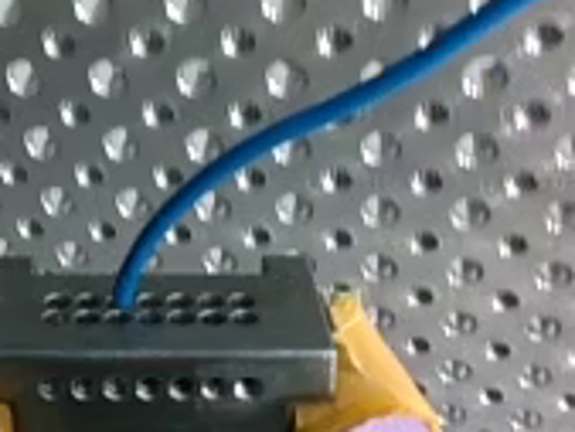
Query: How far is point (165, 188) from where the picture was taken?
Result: 9.8 in
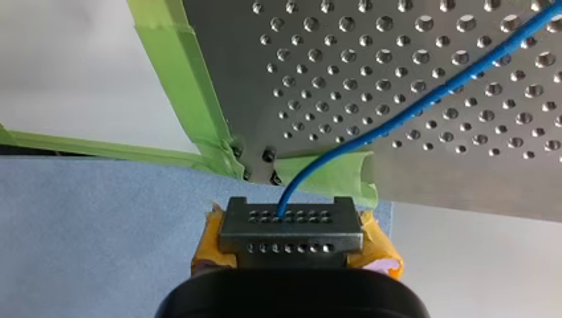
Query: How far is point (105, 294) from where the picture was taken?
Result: 22.2 in
